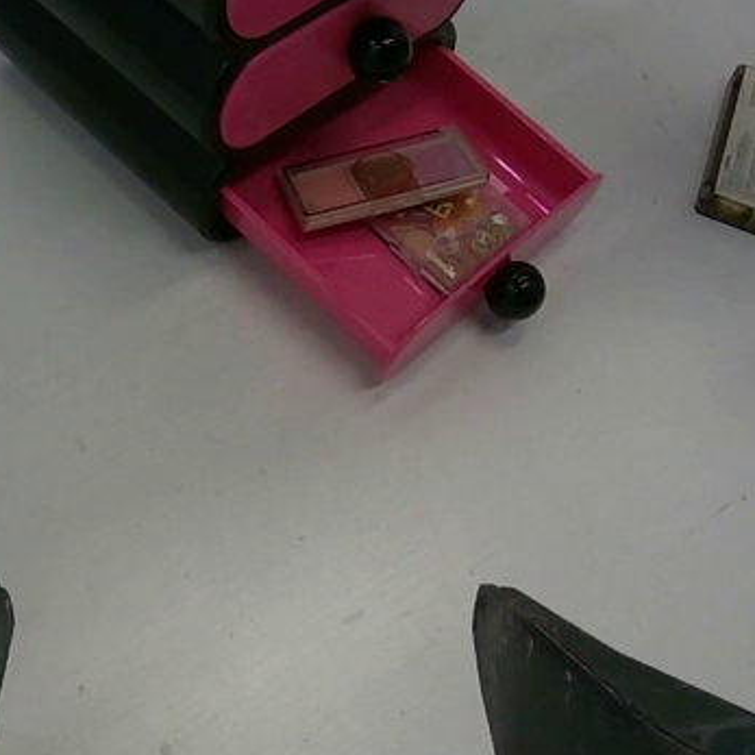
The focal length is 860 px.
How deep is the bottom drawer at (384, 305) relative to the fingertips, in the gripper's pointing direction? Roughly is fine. The bottom drawer at (384, 305): 29 centimetres.
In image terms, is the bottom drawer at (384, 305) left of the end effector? no
